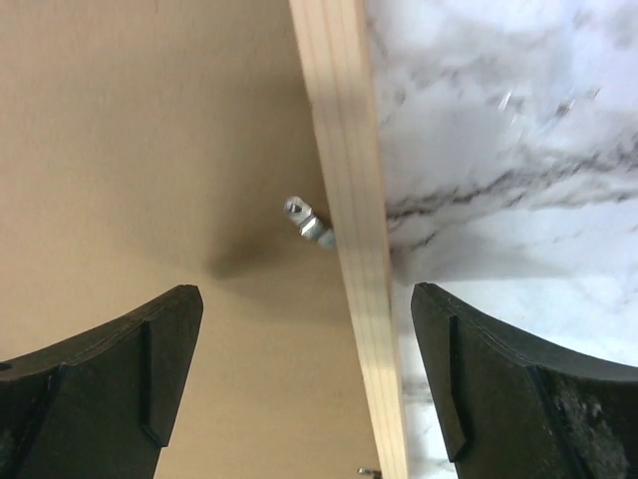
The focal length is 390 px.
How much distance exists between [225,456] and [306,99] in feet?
0.837

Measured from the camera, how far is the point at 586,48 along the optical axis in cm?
10.1

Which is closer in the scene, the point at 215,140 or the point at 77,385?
the point at 77,385

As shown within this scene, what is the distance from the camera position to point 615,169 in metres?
0.117

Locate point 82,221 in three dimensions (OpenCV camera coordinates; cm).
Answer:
(-9.6, -0.8, 15.6)

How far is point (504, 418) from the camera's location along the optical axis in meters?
0.077

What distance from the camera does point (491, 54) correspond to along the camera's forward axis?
10.5cm

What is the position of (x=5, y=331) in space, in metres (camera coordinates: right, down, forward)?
(-0.183, 0.052, 0.224)

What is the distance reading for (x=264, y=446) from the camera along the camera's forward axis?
25.1 centimetres

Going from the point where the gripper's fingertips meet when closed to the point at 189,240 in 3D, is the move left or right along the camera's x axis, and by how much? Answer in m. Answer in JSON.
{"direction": "left", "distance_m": 0.045}

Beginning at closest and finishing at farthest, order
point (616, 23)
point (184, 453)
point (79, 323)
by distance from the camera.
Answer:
point (616, 23) → point (79, 323) → point (184, 453)

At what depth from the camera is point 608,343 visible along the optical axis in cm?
15.9

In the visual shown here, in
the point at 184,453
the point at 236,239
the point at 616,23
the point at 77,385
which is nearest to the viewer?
the point at 77,385

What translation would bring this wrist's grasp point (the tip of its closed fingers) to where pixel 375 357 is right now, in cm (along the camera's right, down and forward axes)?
(2.8, 2.9, 1.4)

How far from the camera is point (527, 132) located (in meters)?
0.116

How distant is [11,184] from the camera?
14.9 centimetres

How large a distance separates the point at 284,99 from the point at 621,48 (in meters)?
0.089

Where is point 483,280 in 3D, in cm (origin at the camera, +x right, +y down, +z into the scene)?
(6.3, 1.5, 15.1)

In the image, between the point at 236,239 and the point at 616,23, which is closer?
the point at 616,23

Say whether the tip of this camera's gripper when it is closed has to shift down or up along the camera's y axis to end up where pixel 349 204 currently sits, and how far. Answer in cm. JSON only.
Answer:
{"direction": "up", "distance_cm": 3.1}

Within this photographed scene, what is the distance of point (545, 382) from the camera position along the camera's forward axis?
63mm

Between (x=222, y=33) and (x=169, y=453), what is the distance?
29.0cm

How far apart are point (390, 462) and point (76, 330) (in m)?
0.184

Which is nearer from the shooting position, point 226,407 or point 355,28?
point 355,28

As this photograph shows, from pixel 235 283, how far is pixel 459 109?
107 millimetres

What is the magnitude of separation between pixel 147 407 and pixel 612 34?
0.155m

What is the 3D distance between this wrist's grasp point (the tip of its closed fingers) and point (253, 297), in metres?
0.030
